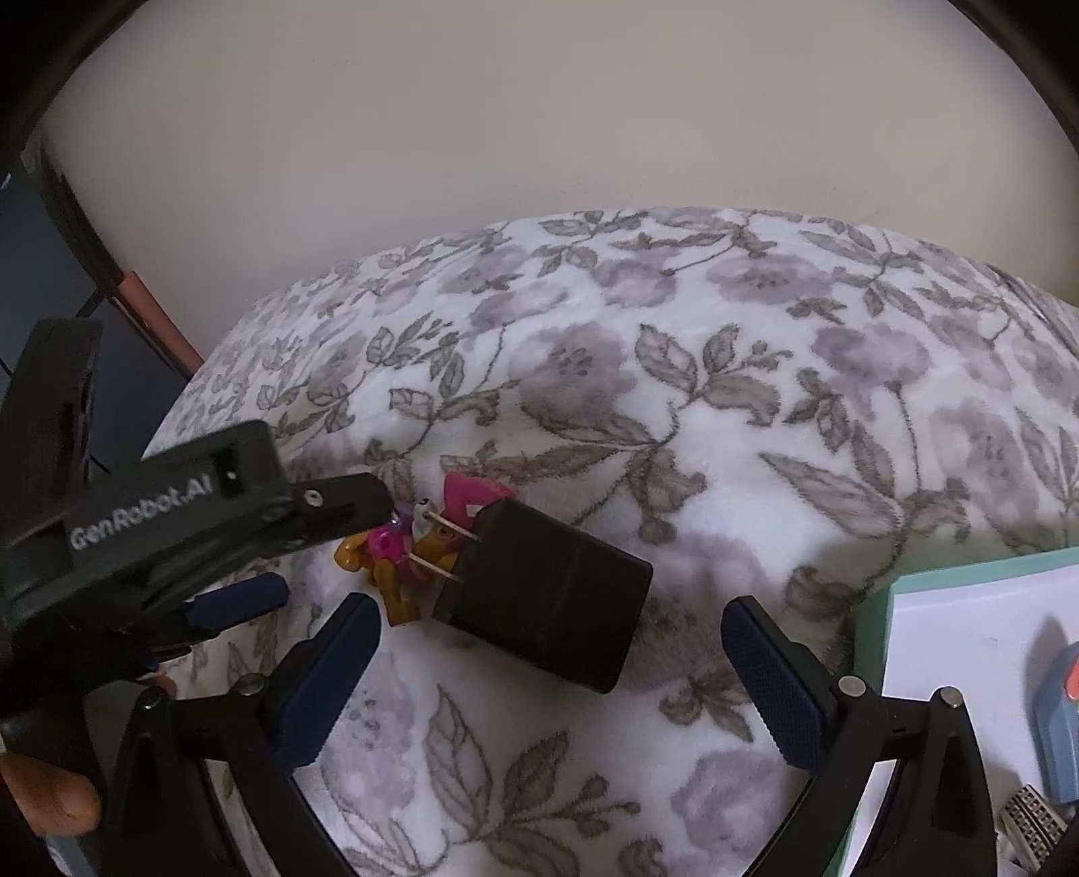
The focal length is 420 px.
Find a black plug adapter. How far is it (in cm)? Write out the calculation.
Location: (547, 598)
Edge pixels: (518, 658), (578, 530)
Apparent size = √((578 − 518)² + (658 − 530)²) = 141 px
True size ≈ 3.7 cm
Distance from the camera = focal length × true size / apparent size = 420 × 3.7 / 141 = 11.0 cm
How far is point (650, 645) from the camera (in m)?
0.12
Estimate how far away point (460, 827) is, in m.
0.10
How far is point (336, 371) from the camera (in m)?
0.28
